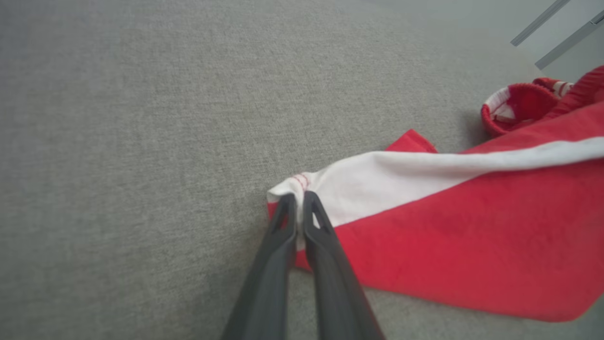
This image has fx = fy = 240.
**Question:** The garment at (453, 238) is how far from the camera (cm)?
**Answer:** Estimated at 13.1 centimetres.

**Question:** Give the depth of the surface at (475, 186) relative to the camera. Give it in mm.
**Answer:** Maybe 141 millimetres.

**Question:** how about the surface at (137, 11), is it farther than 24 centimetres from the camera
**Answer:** no

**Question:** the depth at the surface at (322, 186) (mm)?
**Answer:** Somewhere near 120 millimetres.

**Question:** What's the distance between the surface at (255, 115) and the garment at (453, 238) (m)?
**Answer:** My estimate is 0.137 metres.

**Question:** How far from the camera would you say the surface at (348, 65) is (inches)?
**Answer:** Around 8.3 inches.

